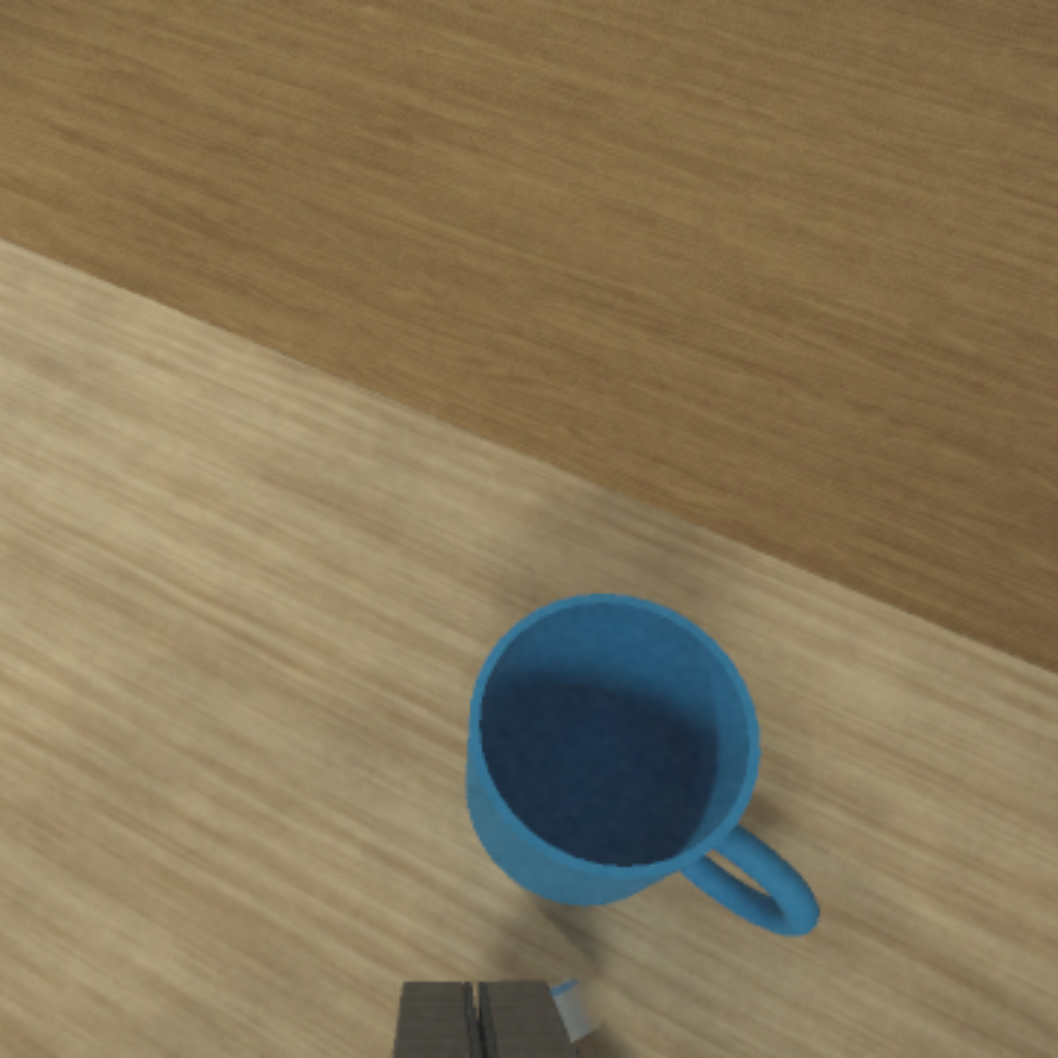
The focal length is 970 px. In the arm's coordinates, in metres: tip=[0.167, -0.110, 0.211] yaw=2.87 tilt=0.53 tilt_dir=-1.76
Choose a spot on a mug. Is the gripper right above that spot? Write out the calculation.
Mug: at (621, 762)
Where the gripper would land: (462, 1006)
Gap right in the image ≈ 0.060 m
Gap up in the image ≈ 0.079 m
Image right, in the arm's axes = (cos(yaw), sin(yaw)) = (cos(2.87), sin(2.87)) = (-0.963, 0.268)
Image up, in the arm's axes = (-sin(yaw), cos(yaw)) = (-0.268, -0.963)
Move = gap right × image right + gap up × image up = 0.060 × (-0.963, 0.268) + 0.079 × (-0.268, -0.963) = (-0.079, -0.060) m
New position = tip + move = (0.167, -0.110) + (-0.079, -0.060) = (0.088, -0.170) m
Length of the move = √((-0.079)² + (-0.060)²) = 0.099 m
Lined up (within 0.02 m)? 0.099 ≥ 0.02, so no
